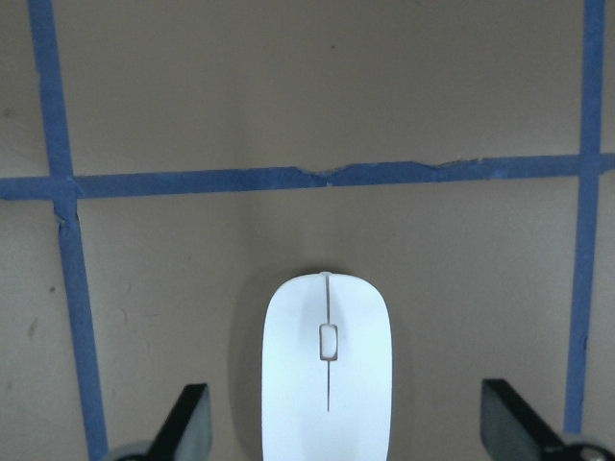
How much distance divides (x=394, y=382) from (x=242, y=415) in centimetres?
7.7

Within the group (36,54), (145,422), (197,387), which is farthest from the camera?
(145,422)

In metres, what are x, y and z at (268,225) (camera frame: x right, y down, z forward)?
(-0.019, -0.002, 0.205)

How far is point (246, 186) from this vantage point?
20.2 cm

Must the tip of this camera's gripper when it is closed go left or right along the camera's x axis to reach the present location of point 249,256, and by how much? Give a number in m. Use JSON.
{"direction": "left", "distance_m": 0.040}

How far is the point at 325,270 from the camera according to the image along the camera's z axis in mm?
210

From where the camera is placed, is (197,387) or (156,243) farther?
(156,243)

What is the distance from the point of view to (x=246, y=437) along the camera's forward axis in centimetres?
22.2

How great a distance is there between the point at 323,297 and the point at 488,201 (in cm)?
9.0

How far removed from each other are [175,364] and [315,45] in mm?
160

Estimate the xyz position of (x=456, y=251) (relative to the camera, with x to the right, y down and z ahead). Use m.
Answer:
(0.070, 0.010, 0.212)

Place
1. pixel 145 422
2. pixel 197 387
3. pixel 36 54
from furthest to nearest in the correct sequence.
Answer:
pixel 145 422, pixel 36 54, pixel 197 387

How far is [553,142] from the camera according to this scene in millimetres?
207

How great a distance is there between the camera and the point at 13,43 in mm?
186

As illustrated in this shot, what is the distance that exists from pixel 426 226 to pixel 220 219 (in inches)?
3.75

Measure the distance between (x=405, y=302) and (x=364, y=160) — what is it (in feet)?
0.231

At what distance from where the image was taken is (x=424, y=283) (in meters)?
0.214

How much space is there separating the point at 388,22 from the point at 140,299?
167 mm

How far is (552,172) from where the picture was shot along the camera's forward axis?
0.685 ft

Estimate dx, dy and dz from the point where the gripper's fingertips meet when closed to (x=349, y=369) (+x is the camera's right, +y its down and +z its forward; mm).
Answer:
(6, 3, 36)

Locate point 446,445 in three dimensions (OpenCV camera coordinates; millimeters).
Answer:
(70, 111, 230)

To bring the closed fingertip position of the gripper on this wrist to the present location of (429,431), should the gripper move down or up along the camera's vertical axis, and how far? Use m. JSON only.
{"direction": "down", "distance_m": 0.045}

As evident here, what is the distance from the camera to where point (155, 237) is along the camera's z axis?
0.203m

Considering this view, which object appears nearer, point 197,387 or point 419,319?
point 197,387

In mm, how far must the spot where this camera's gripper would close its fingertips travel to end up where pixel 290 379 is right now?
41

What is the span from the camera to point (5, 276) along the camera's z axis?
202mm

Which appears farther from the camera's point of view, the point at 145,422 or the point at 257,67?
the point at 145,422
